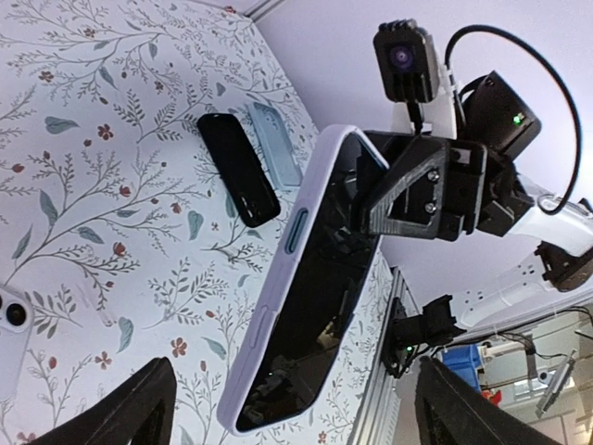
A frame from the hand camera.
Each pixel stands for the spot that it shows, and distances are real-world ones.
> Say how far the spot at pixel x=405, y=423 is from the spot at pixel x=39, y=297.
63.7 centimetres
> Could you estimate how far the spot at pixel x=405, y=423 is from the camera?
51.3 centimetres
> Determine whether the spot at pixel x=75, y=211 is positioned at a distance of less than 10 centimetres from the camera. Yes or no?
No
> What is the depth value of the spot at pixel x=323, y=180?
12.3 centimetres
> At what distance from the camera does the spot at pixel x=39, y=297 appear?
15.9 centimetres
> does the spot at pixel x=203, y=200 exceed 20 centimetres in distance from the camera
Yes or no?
Yes
